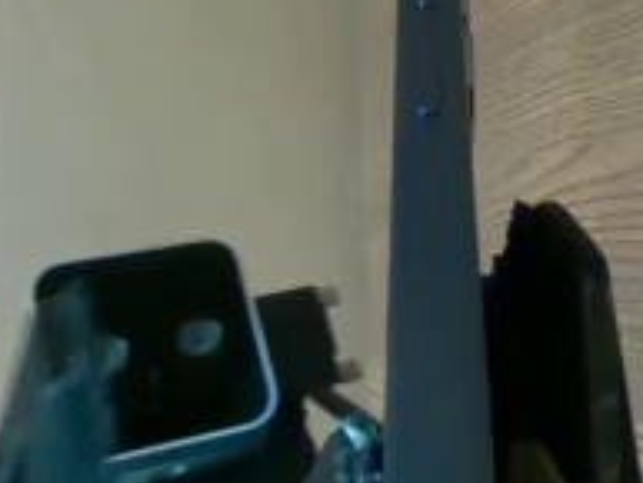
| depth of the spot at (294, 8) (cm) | 83.1 |
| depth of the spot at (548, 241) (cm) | 13.3 |
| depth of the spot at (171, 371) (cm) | 21.3 |
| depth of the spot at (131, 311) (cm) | 21.9 |
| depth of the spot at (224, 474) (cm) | 19.9 |
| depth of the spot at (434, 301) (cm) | 9.0 |
